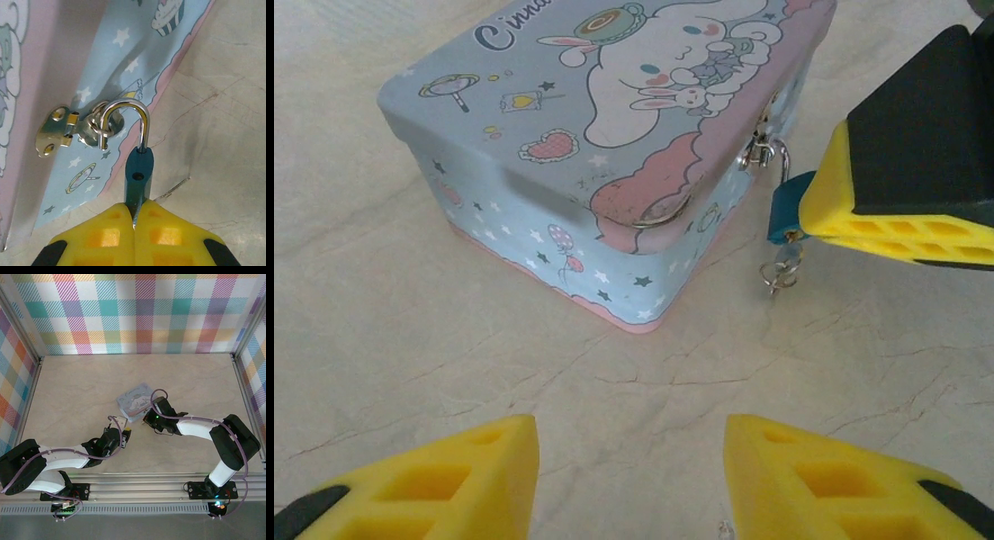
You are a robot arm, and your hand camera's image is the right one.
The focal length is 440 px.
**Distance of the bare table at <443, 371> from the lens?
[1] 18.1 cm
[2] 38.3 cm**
1

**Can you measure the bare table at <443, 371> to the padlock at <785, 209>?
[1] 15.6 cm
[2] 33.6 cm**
1

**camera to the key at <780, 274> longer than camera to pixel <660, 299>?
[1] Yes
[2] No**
1

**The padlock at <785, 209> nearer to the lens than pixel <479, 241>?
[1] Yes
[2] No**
1

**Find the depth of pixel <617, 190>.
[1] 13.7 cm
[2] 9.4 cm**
1

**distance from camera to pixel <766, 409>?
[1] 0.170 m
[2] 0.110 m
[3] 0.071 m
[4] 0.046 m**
1

